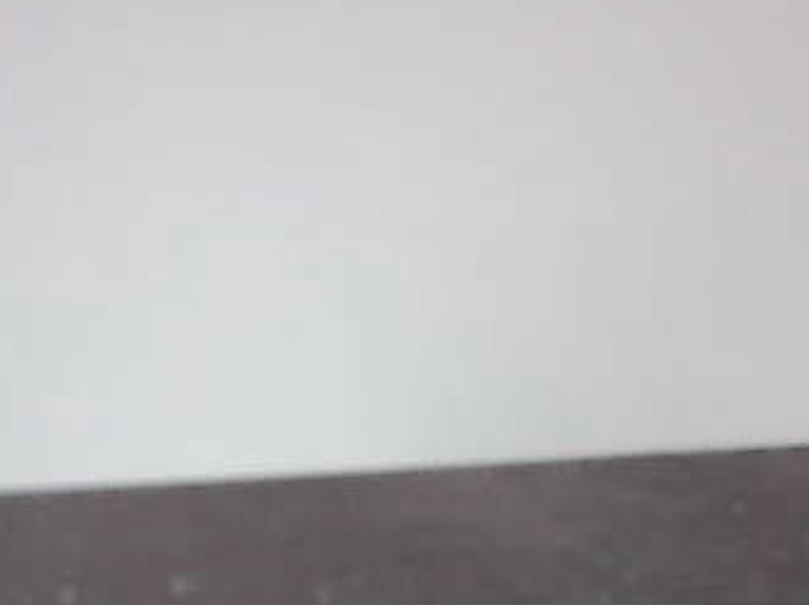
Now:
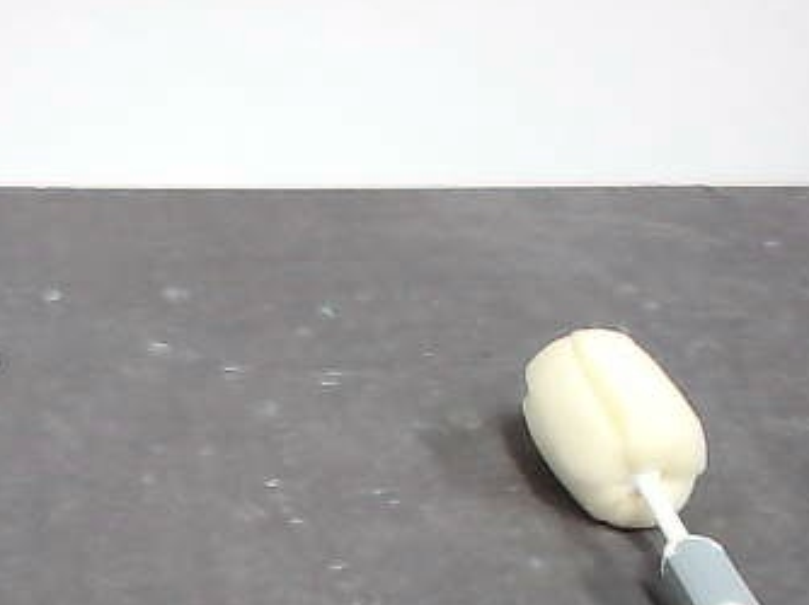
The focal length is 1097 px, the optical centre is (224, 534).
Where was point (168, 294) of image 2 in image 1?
[175, 587]
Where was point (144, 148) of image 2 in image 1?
[148, 449]
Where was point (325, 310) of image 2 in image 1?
[322, 596]
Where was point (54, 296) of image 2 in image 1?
[69, 596]
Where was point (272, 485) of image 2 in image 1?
out of view
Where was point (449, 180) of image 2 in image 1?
[430, 461]
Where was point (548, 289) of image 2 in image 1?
[530, 563]
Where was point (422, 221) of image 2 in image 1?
[408, 501]
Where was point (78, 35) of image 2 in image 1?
[86, 358]
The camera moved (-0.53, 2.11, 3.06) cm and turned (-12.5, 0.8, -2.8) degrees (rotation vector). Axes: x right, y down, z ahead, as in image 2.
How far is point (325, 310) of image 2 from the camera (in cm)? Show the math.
In image 1: (322, 596)
Lens distortion: small
Without the rotation = (322, 596) rotated by (12.5, -0.8, 2.8) degrees = (310, 360)
Disparity in y = 360 - 310 = 50 px
Pixels from centre = 360 - 534 = -174 px
Depth = (focal length * move down - pixels from centre * move ahead) / disparity = (1097 * 2.11 - (-174) * 3.06) / 50 = (2314.67 - (-532.44)) / 50 = 2847.11 / 50 = 56.9 cm
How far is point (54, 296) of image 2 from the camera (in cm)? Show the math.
In image 1: (69, 596)
Lens distortion: small
Without the rotation = (69, 596) rotated by (12.5, -0.8, 2.8) degrees = (54, 347)
Disparity in y = 347 - 296 = 51 px
Pixels from centre = 347 - 534 = -187 px
Depth = (focal length * move down - pixels from centre * move ahead) / disparity = (1097 * 2.11 - (-187) * 3.06) / 51 = (2314.67 - (-572.22)) / 51 = 2886.89 / 51 = 56.6 cm
